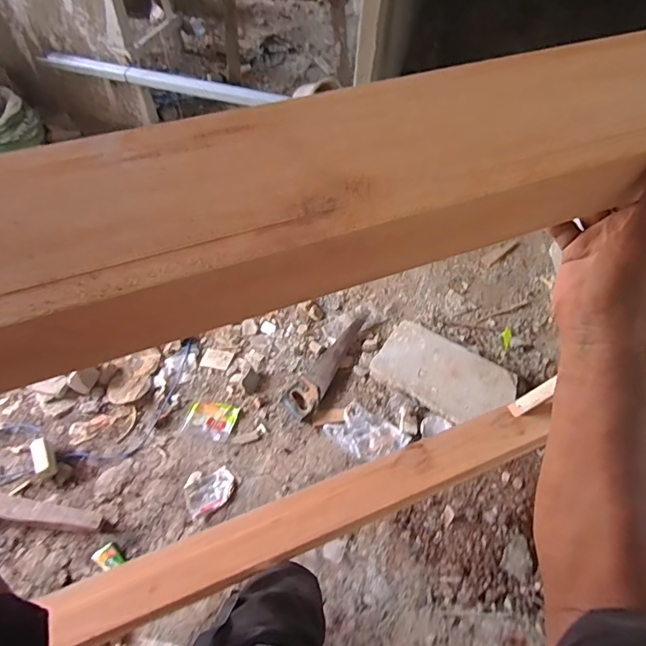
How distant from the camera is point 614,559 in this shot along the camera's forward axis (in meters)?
0.290

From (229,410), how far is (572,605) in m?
1.376

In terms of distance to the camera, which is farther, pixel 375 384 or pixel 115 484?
pixel 375 384

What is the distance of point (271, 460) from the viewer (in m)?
1.493

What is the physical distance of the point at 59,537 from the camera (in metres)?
1.328

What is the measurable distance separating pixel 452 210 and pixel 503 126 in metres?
0.072

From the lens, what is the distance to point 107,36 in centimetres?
197.3

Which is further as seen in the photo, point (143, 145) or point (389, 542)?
point (389, 542)

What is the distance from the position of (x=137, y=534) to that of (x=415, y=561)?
813 mm

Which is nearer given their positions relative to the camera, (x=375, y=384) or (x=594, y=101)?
(x=594, y=101)

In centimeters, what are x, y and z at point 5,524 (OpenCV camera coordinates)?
(-95.1, 60.3, 136.0)

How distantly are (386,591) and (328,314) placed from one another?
96.7cm

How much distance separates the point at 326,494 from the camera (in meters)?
0.959

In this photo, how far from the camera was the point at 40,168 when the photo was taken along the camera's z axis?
21.8 centimetres

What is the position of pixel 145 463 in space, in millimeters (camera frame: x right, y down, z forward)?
(-578, 457, 1476)

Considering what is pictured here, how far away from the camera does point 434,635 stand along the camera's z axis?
1.205 meters

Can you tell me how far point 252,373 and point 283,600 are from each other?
39.73 inches

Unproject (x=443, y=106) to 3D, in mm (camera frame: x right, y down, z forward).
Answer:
(69, -124, 259)

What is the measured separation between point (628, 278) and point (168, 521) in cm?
140.6

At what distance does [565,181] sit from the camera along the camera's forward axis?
0.237 metres

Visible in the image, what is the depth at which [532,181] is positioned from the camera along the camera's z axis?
22.6 centimetres

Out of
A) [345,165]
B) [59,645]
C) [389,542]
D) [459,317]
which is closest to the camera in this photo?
[345,165]

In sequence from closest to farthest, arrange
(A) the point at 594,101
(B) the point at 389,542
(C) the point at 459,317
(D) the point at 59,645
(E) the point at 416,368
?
(A) the point at 594,101, (D) the point at 59,645, (B) the point at 389,542, (E) the point at 416,368, (C) the point at 459,317
